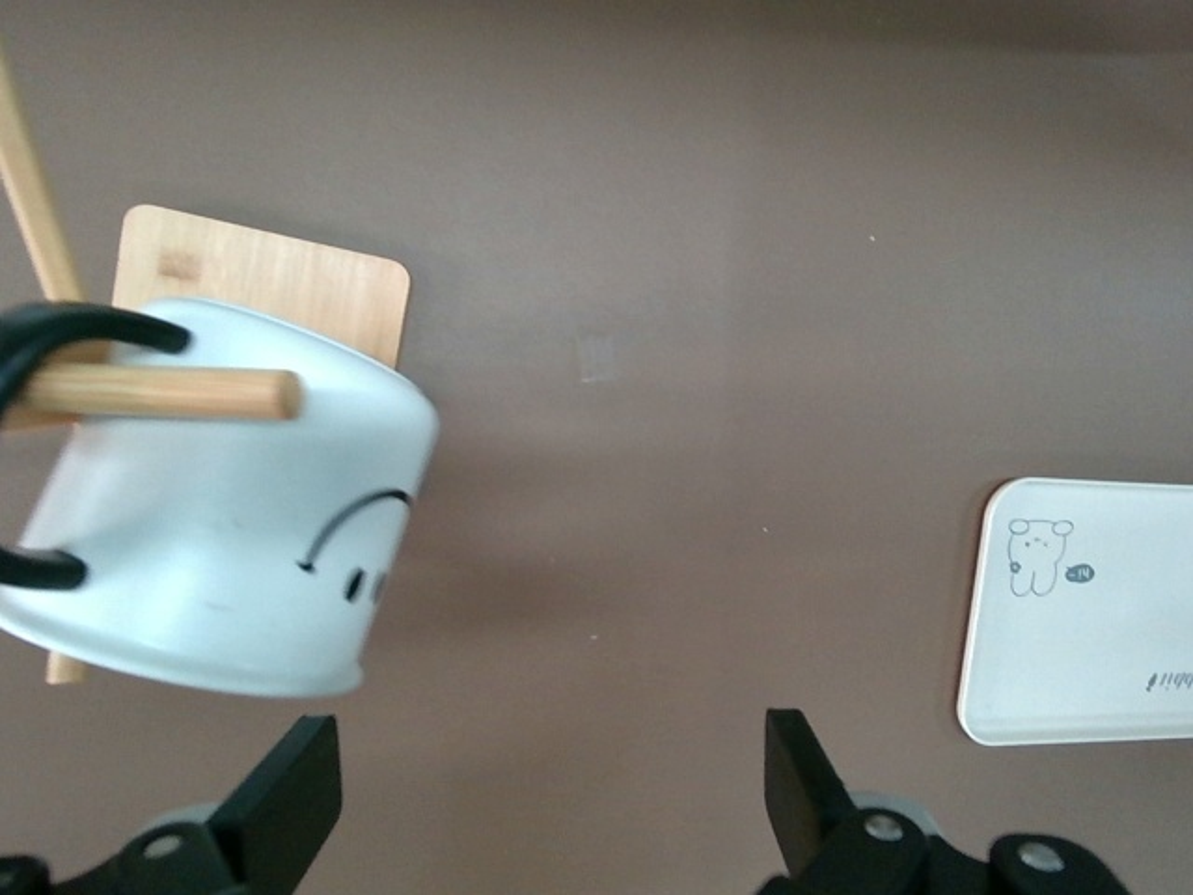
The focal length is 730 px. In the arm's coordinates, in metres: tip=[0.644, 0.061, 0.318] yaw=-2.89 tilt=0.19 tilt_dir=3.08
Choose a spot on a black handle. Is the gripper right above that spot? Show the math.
Black handle: at (40, 327)
Spot straight below the gripper: (496, 480)
Offset right in the image: about -0.120 m
Offset up in the image: about 0.093 m
Image right, in the arm's axes = (cos(yaw), sin(yaw)) = (cos(-2.89), sin(-2.89)) = (-0.969, -0.249)
Image up, in the arm's axes = (-sin(yaw), cos(yaw)) = (0.249, -0.969)
Move = offset right * image right + offset up * image up = -0.120 * (-0.969, -0.249) + 0.093 * (0.249, -0.969) = (0.139, -0.060) m
New position = tip + move = (0.644, 0.061) + (0.139, -0.060) = (0.783, 0.001) m
Length of the move = sqrt(0.139^2 + (-0.060)^2) = 0.151 m
Lined up (within 0.02 m)? 0.151 >= 0.02, so no
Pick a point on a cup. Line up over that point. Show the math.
Cup: at (213, 554)
Spot straight below the gripper: (496, 480)
Offset right in the image: about -0.095 m
Offset up in the image: about 0.025 m (measured parallel to the ground, though from here the point appears below the landing spot)
Image right, in the arm's axes = (cos(yaw), sin(yaw)) = (cos(-2.89), sin(-2.89)) = (-0.969, -0.249)
Image up, in the arm's axes = (-sin(yaw), cos(yaw)) = (0.249, -0.969)
Move = offset right * image right + offset up * image up = -0.095 * (-0.969, -0.249) + 0.025 * (0.249, -0.969) = (0.098, -0.001) m
New position = tip + move = (0.644, 0.061) + (0.098, -0.001) = (0.742, 0.060) m
Length of the move = sqrt(0.098^2 + (-0.001)^2) = 0.098 m
Lined up already (within 0.02 m)? 0.098 >= 0.02, so no
